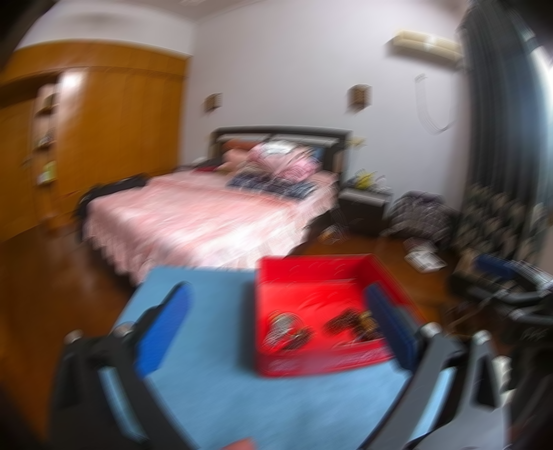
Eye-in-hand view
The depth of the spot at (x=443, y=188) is 1.8 m.
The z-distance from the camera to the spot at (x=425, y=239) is 1.9 m.
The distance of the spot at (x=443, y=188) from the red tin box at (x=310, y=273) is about 2.3 m.
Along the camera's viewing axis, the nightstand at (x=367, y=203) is 1.9 m out.
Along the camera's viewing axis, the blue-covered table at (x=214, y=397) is 0.2 m out.
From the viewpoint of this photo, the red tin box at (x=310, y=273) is 0.4 m away.
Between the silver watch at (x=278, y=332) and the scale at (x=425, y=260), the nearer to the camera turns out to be the silver watch.
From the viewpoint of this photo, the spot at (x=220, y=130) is 2.9 m away.
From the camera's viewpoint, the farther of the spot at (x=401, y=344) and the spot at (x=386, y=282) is the spot at (x=386, y=282).
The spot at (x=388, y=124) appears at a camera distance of 1.9 m.
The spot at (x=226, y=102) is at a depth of 2.7 m.
